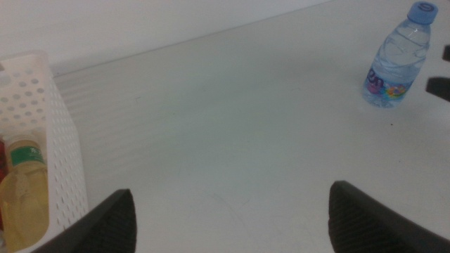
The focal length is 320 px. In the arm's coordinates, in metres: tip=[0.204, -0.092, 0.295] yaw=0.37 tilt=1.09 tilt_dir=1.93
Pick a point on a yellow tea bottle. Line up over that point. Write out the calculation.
Yellow tea bottle: pixel (24, 186)
Spot straight below the gripper: below the image
Error right in the image ≈ -0.230 m
Error up in the image ≈ 0.137 m
Image right, in the arm's axes = (cos(yaw), sin(yaw)) = (cos(0.37), sin(0.37)) = (0.932, 0.362)
Image up, in the arm's axes = (-sin(yaw), cos(yaw)) = (-0.362, 0.932)
Move = error right × image right + error up × image up = -0.230 × (0.932, 0.362) + 0.137 × (-0.362, 0.932) = (-0.264, 0.044) m
Target = tip + move = (0.204, -0.092) + (-0.264, 0.044) = (-0.060, -0.048) m
Distance to move = √((-0.264)² + 0.044²) = 0.268 m
Lined up to begin with (within 0.02 m)? 0.268 ≥ 0.02, so no
